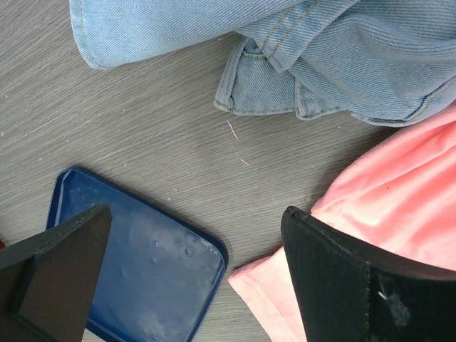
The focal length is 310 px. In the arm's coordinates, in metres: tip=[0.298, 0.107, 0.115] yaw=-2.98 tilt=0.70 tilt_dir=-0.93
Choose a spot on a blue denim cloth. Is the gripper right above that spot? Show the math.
Blue denim cloth: at (377, 58)
Going straight down, the gripper lands at: (243, 165)
Offset right in the image ≈ 0.074 m
Offset up in the image ≈ 0.071 m
Image right, in the arm's axes = (cos(yaw), sin(yaw)) = (cos(-2.98), sin(-2.98)) = (-0.987, -0.161)
Image up, in the arm's axes = (-sin(yaw), cos(yaw)) = (0.161, -0.987)
Move = offset right * image right + offset up * image up = 0.074 * (-0.987, -0.161) + 0.071 * (0.161, -0.987) = (-0.062, -0.082) m
New position = tip + move = (0.298, 0.107) + (-0.062, -0.082) = (0.236, 0.025) m
Distance to move = sqrt((-0.062)^2 + (-0.082)^2) = 0.103 m
Lined up (within 0.02 m)? 0.103 >= 0.02, so no
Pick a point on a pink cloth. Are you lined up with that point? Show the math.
Pink cloth: at (413, 199)
Going straight down, the gripper lands at: (243, 165)
Offset right in the image ≈ 0.116 m
Offset up in the image ≈ -0.012 m
Image right, in the arm's axes = (cos(yaw), sin(yaw)) = (cos(-2.98), sin(-2.98)) = (-0.987, -0.161)
Image up, in the arm's axes = (-sin(yaw), cos(yaw)) = (0.161, -0.987)
Move = offset right * image right + offset up * image up = 0.116 * (-0.987, -0.161) + (-0.012) * (0.161, -0.987) = (-0.116, -0.007) m
New position = tip + move = (0.298, 0.107) + (-0.116, -0.007) = (0.182, 0.100) m
Distance to move = sqrt((-0.116)^2 + (-0.007)^2) = 0.116 m
Lined up (within 0.02 m)? 0.116 >= 0.02, so no
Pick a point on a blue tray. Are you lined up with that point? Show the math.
Blue tray: at (164, 263)
Going straight down, the gripper lands at: (243, 165)
Offset right in the image ≈ -0.074 m
Offset up in the image ≈ -0.104 m
Image right, in the arm's axes = (cos(yaw), sin(yaw)) = (cos(-2.98), sin(-2.98)) = (-0.987, -0.161)
Image up, in the arm's axes = (-sin(yaw), cos(yaw)) = (0.161, -0.987)
Move = offset right * image right + offset up * image up = -0.074 * (-0.987, -0.161) + (-0.104) * (0.161, -0.987) = (0.056, 0.115) m
New position = tip + move = (0.298, 0.107) + (0.056, 0.115) = (0.354, 0.222) m
Distance to move = sqrt(0.056^2 + 0.115^2) = 0.128 m
Lined up (within 0.02 m)? 0.128 >= 0.02, so no
